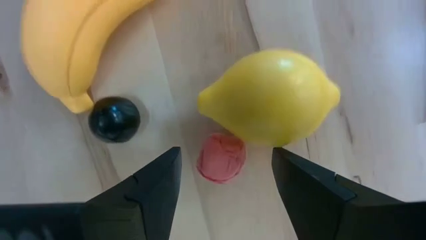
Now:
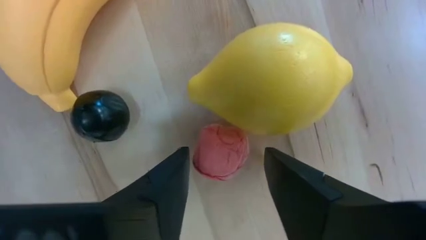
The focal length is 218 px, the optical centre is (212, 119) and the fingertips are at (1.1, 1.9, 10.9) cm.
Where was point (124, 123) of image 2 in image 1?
[135, 126]
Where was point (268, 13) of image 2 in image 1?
[270, 36]
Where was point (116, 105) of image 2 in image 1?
[129, 110]
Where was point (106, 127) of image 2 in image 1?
[119, 130]
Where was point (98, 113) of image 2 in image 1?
[114, 117]
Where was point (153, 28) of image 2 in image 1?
[166, 43]
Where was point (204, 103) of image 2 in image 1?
[211, 114]
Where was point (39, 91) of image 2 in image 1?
[61, 94]
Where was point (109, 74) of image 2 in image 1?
[123, 81]
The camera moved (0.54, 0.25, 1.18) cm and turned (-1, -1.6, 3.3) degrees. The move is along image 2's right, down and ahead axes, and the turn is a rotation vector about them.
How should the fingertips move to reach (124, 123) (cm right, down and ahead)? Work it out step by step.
Same point in image 1: (135, 126)
Lens distortion: small
With the camera's turn undone = (135, 126) rotated by (1, 1.6, -3.3) degrees = (142, 126)
Disparity in x = 142 - 124 = 18 px
Pixels from centre = 142 - 212 = -70 px
Depth = (focal length * move right - pixels from centre * move ahead) / disparity = (218 * 0.54 - (-70) * 1.18) / 18 = (117.72 - (-82.6)) / 18 = 200.32 / 18 = 11.1 cm
Right of the camera = (x - centre x) * depth / focal length = (124 - 212) * 11.1 / 218 = -4.5 cm
Down from the camera = (y - centre y) * depth / focal length = (123 - 119) * 11.1 / 218 = 0.2 cm
Offset = (right, down, depth) - fingertips = (-4.5, 0.2, 11.1) - (1.1, 1.9, 10.9) = (-5.6, -1.7, 0.2) cm
Between the fingers? no
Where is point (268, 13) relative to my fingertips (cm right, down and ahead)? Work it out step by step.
Same point in image 1: (270, 36)
Lens distortion: small
With the camera's turn undone = (270, 36) rotated by (1, 1.6, -3.3) degrees = (272, 28)
Disparity in y = 28 - 13 = 15 px
Pixels from centre = 28 - 119 = -91 px
Depth = (focal length * move down - pixels from centre * move ahead) / disparity = (218 * 0.25 - (-91) * 1.18) / 15 = (54.5 - (-107.38)) / 15 = 161.88 / 15 = 10.8 cm
Right of the camera = (x - centre x) * depth / focal length = (268 - 212) * 10.8 / 218 = 2.8 cm
Down from the camera = (y - centre y) * depth / focal length = (13 - 119) * 10.8 / 218 = -5.3 cm
Offset = (right, down, depth) - fingertips = (2.8, -5.3, 10.8) - (1.1, 1.9, 10.9) = (1.7, -7.2, -0.1) cm
Between the fingers? no
